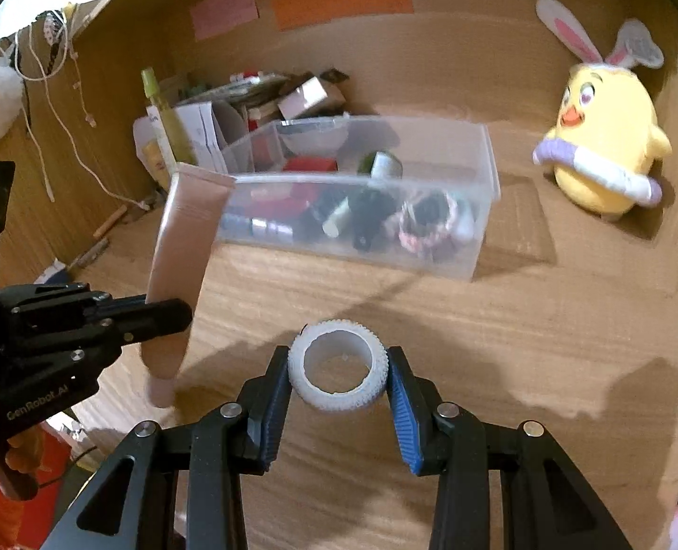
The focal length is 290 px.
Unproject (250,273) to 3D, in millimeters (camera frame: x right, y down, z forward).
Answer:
(-74, -1, 238)

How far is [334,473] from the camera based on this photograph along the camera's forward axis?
0.118m

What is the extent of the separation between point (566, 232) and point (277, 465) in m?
0.304

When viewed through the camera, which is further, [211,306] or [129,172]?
[129,172]

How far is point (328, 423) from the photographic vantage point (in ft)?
0.457

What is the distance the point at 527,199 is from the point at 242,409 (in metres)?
0.327

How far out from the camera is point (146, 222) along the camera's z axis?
1.194 ft

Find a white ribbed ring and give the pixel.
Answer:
(337, 371)

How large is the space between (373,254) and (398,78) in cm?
29.5

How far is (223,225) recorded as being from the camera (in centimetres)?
25.9

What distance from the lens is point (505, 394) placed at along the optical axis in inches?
5.21

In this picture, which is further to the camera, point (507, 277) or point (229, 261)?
point (229, 261)

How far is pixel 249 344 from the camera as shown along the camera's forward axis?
0.606ft

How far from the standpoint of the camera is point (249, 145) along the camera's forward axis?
0.297 metres

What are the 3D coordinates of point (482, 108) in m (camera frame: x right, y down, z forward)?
(0.198, -0.231, 0.318)

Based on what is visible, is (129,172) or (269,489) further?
(129,172)

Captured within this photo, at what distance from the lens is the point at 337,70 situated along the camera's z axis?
0.355 metres

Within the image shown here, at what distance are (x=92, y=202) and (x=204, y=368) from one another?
1.353ft
